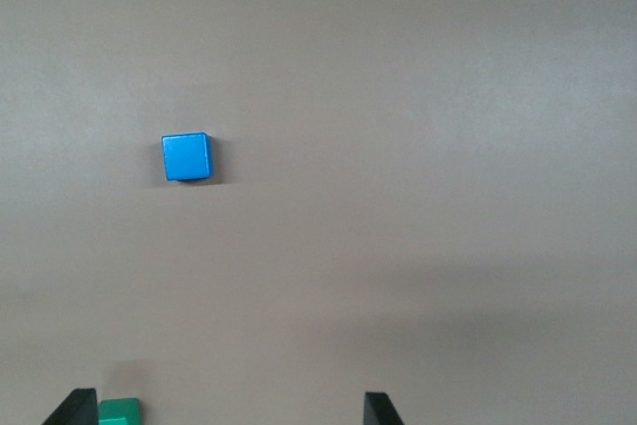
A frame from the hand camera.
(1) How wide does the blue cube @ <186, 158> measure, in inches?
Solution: Roughly 2.1 inches.
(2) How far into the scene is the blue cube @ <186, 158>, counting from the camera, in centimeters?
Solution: Roughly 50.7 centimeters from the viewpoint.
